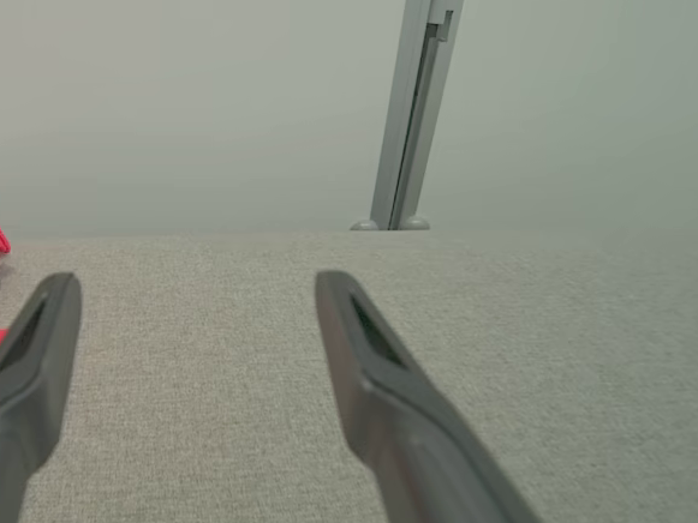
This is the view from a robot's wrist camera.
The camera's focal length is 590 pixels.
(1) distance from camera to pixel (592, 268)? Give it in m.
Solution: 0.459m
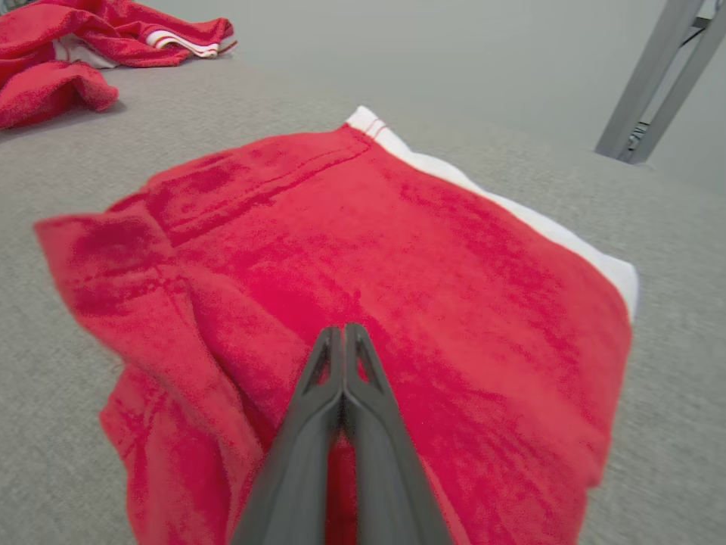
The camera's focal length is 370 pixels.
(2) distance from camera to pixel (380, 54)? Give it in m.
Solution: 0.577m
